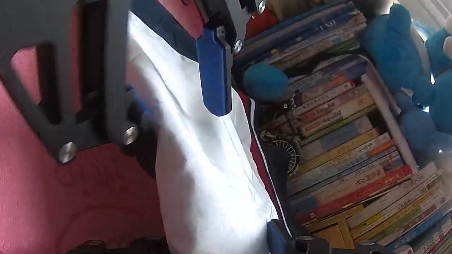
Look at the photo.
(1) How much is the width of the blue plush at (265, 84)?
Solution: 3.0 inches
